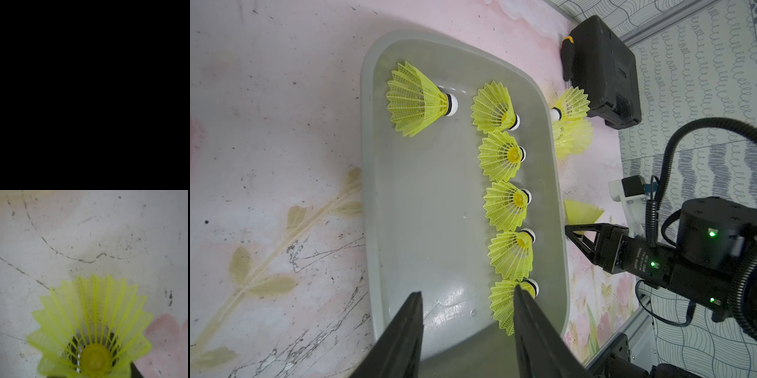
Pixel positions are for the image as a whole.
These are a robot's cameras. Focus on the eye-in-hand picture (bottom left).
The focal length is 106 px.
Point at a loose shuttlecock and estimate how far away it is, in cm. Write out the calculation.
Position in the image: (94, 320)
Edge pixels: (39, 326), (147, 326)
Size in pixels = 147 - 39 = 108 px
Real size: about 9.8 cm
Depth = focal length * real size / size in pixels = 106 * 9.8 / 108 = 9.6 cm
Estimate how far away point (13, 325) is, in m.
0.100
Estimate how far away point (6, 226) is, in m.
0.086
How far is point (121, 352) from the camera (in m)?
0.073
